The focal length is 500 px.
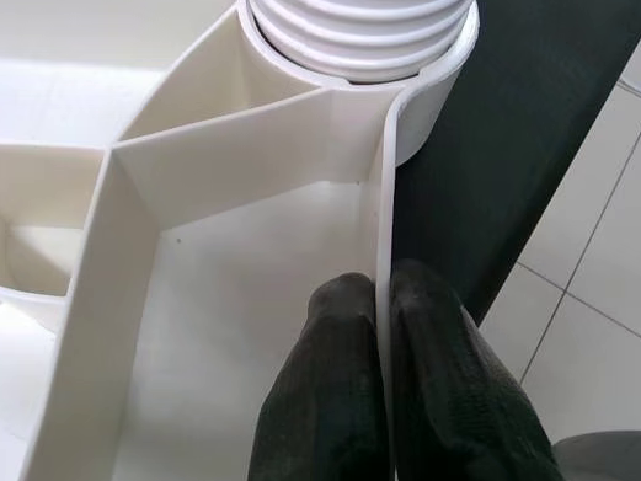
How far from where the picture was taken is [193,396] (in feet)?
0.479

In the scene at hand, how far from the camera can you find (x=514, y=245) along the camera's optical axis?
16.7 centimetres

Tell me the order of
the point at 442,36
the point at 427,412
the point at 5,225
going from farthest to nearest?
the point at 5,225 > the point at 442,36 > the point at 427,412

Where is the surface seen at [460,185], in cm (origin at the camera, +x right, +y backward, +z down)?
(4.7, -17.1, -1.9)

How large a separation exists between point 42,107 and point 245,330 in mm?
125

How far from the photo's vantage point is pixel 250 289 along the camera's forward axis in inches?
6.34

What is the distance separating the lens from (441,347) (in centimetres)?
6.6

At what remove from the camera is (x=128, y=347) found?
15.0cm

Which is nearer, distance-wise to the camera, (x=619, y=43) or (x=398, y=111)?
(x=398, y=111)

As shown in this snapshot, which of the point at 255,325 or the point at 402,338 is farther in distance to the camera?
the point at 255,325

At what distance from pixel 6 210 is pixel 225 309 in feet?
0.271

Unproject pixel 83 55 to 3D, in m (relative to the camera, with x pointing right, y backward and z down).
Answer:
(-0.096, -0.210, -0.075)

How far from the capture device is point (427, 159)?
0.565 feet

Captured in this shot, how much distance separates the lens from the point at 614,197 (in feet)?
3.330

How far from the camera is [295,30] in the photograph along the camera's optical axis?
131mm

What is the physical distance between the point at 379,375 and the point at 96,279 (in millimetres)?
100

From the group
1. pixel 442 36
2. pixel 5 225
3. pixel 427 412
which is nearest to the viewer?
pixel 427 412

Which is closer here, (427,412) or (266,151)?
(427,412)

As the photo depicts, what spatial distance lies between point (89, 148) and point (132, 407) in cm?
7.5

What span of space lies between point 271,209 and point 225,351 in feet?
0.164

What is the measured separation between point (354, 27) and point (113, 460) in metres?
0.130

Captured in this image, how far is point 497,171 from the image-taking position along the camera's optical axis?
175 mm

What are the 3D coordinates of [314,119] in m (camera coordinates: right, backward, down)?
(-0.002, -0.153, -0.036)
